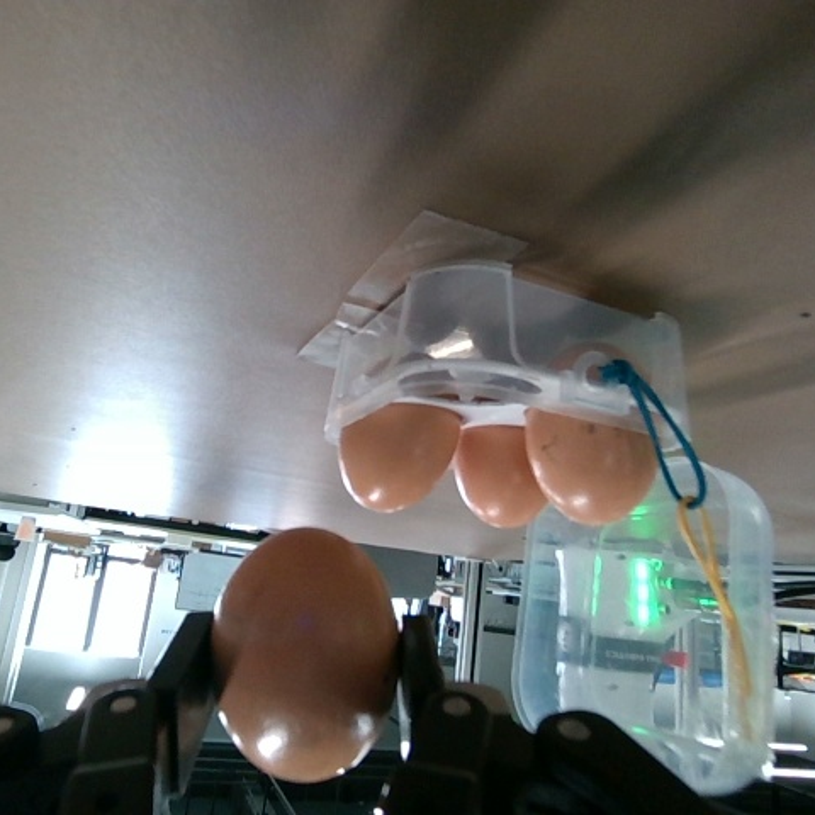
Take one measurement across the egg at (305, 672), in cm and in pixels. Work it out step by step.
Physical span ~ 5.4 cm
Edge pixels: (305, 528), (305, 781)
Apparent span = 781 - 528 = 253 px
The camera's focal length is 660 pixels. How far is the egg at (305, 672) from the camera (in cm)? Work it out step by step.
Distance from the camera = focal length * physical span / apparent span = 660 * 5.4 / 253 = 14.1 cm
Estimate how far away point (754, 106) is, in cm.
11.6
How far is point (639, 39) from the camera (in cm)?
10.5
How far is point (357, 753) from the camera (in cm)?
14.0
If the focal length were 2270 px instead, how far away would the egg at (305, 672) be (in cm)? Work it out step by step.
Distance from the camera = focal length * physical span / apparent span = 2270 * 5.4 / 253 = 48.5 cm
